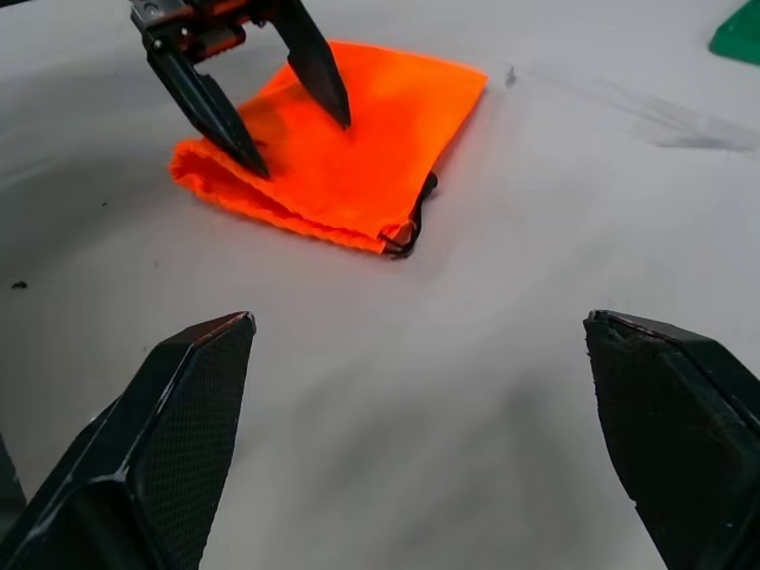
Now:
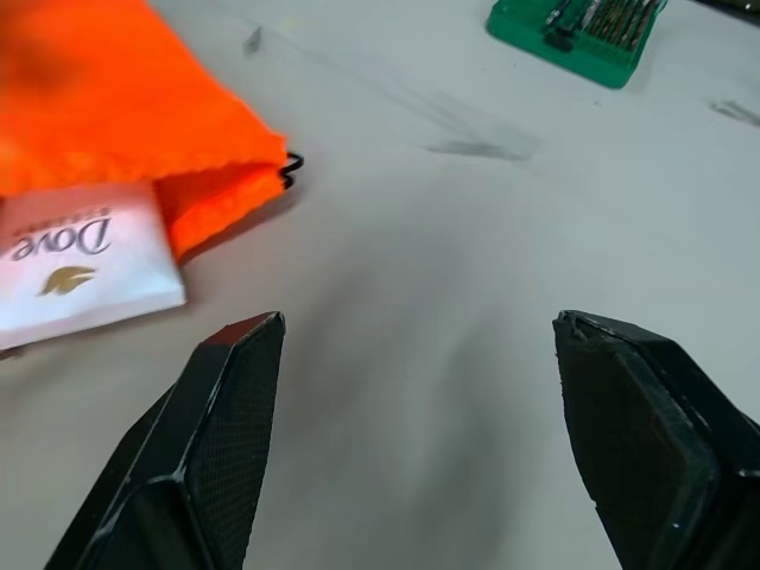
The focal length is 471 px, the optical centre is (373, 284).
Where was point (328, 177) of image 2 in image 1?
[578, 165]
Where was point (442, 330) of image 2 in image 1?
[679, 262]
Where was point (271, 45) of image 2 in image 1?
[523, 78]
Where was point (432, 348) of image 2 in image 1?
[672, 272]
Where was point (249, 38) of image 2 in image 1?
[507, 75]
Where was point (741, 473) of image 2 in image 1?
on the gripper
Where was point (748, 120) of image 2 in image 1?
out of view
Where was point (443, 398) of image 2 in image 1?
[683, 301]
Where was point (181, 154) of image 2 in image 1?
moved
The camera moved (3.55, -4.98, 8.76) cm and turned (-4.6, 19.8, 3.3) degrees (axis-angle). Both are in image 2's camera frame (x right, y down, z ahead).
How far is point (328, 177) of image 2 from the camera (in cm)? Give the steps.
Match in image 1: (578, 165)
Lens distortion: small
Corrected for the turn = (578, 165) rotated by (4.6, -19.8, -3.3) degrees = (399, 128)
Parallax in x = 399 - 328 = 71 px
Pixels from centre = 399 - 373 = 26 px
Depth = (focal length · move right - pixels from centre · move ahead) / parallax = (471 · 3.55 - 26 · 8.76) / 71 = (1672.05 - 227.76) / 71 = 1444.29 / 71 = 20.3 cm
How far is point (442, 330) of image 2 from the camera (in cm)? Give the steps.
Match in image 1: (679, 262)
Lens distortion: small
Corrected for the turn = (679, 262) rotated by (4.6, -19.8, -3.3) degrees = (482, 218)
Parallax in y = 218 - 330 = -112 px
Pixels from centre = 218 - 284 = -66 px
Depth = (focal length · move down - pixels from centre · move ahead) / parallax = (471 · (-4.98) - (-66) · 8.76) / (-112) = (-2345.58 - (-578.16)) / (-112) = -1767.42 / (-112) = 15.8 cm
